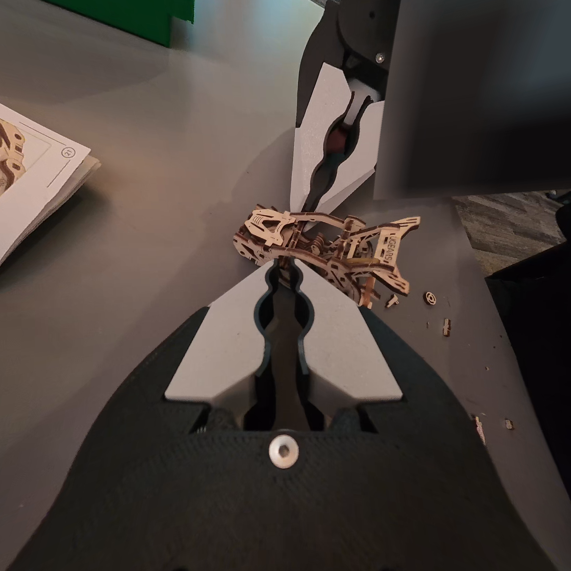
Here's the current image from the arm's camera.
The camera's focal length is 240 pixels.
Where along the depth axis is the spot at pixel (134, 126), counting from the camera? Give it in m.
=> 0.177 m
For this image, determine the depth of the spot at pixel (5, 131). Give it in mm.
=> 121 mm
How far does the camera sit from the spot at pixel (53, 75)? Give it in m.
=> 0.166 m
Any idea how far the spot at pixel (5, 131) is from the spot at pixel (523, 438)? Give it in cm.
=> 42.9 cm
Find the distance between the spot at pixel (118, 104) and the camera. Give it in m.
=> 0.179 m
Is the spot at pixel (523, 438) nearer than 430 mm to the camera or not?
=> Yes
